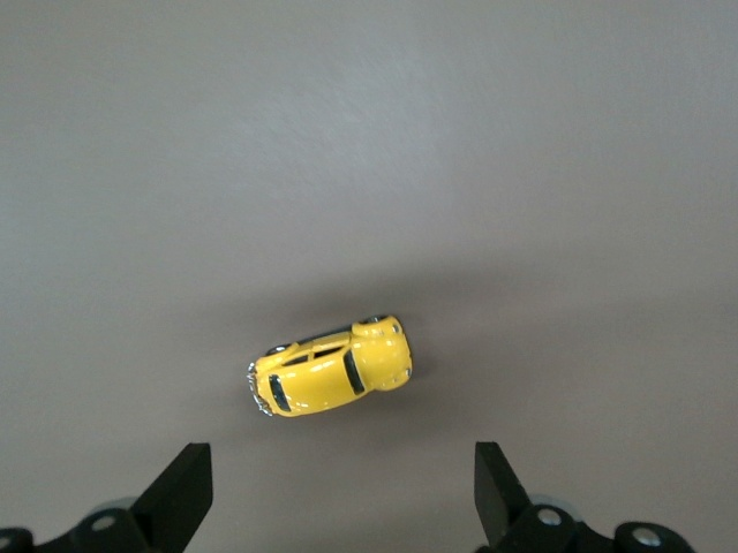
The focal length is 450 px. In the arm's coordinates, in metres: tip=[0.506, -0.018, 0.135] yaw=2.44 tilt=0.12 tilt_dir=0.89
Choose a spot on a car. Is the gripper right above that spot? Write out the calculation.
Car: pixel (333, 372)
Going straight down, the gripper lands at: (355, 340)
Error right in the image ≈ -0.014 m
Error up in the image ≈ -0.017 m
Image right, in the arm's axes = (cos(yaw), sin(yaw)) = (cos(2.44), sin(2.44)) = (-0.764, 0.645)
Image up, in the arm's axes = (-sin(yaw), cos(yaw)) = (-0.645, -0.764)
Move = error right × image right + error up × image up = -0.014 × (-0.764, 0.645) + (-0.017) × (-0.645, -0.764) = (0.022, 0.004) m
Target = tip + move = (0.506, -0.018) + (0.022, 0.004) = (0.528, -0.014) m
Distance to move = √(0.022² + 0.004²) = 0.022 m
Lined up (within 0.02 m)? 0.022 ≥ 0.02, so no
